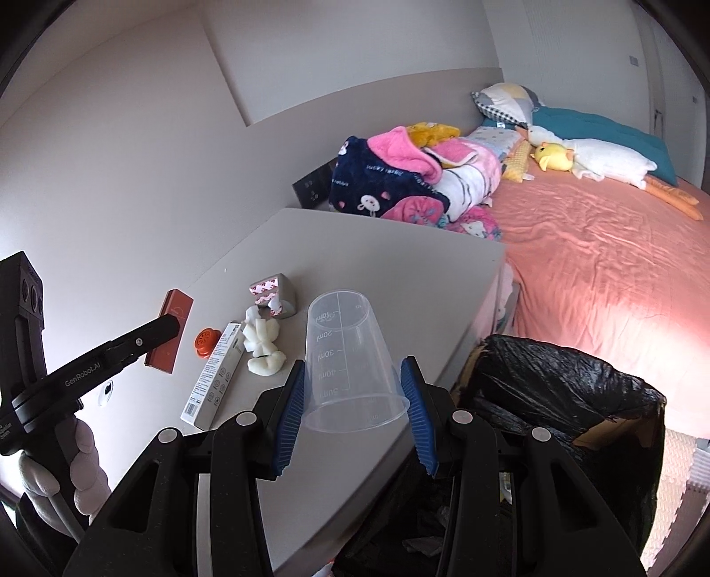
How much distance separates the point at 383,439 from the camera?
0.206 metres

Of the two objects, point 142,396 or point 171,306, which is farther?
point 142,396

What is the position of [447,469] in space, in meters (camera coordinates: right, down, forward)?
(0.025, 0.048, 0.062)

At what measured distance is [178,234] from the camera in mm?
440

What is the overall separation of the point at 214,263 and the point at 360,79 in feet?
2.226

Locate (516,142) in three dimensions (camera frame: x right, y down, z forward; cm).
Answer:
(82.8, -80.9, 105.0)

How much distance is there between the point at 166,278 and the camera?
1.468 feet

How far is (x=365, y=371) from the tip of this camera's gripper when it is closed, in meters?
0.028

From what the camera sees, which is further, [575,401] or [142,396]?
[142,396]

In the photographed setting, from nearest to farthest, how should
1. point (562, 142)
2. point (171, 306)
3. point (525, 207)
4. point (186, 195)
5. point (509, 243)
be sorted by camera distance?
1. point (171, 306)
2. point (186, 195)
3. point (509, 243)
4. point (525, 207)
5. point (562, 142)

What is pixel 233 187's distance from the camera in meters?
0.498

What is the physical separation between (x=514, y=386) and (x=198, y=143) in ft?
2.299

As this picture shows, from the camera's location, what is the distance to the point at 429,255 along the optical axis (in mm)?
343

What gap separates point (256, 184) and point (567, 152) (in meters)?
1.329

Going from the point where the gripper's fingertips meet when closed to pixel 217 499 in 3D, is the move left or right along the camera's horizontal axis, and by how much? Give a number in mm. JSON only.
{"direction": "left", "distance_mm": 33}

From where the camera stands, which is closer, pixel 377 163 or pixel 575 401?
pixel 575 401

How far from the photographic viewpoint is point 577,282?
552mm

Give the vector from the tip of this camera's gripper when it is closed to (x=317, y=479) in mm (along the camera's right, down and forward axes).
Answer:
(-33, 116, 65)

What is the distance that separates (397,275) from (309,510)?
27.6cm

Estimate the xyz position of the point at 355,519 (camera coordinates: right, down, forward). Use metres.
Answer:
(-0.001, 0.229, 0.215)

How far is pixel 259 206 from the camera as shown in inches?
22.14

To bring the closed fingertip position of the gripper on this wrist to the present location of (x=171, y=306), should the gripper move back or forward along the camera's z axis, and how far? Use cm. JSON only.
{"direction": "forward", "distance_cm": 4.7}

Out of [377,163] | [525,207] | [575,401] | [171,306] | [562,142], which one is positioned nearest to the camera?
[171,306]

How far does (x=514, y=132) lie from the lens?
3.648 feet

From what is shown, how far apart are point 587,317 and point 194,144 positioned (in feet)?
3.302

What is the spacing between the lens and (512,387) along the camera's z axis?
35.2 centimetres

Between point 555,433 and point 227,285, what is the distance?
0.648 meters
